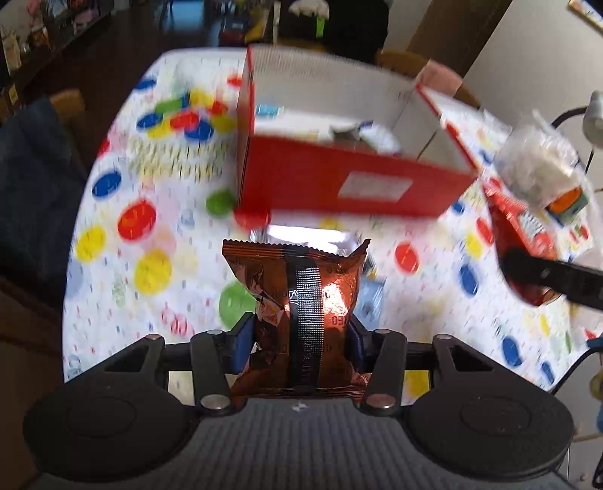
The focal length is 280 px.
The camera is separated from the spot at x=346, y=296 by 132 millimetres.
The photo places the spot at x=398, y=21 at a depth of 1557 millimetres.
Looking at the spot at x=436, y=349 and the spot at x=283, y=153, the one further back is the spot at x=283, y=153.
In this image, the depth of the spot at x=111, y=111 is roughly 1305 millimetres.
Looking at the spot at x=308, y=112 and the spot at x=198, y=25, the camera sits closer to the spot at x=308, y=112.
A string stretched from the spot at x=436, y=349 to the spot at x=198, y=25 would measure 3454 millimetres.
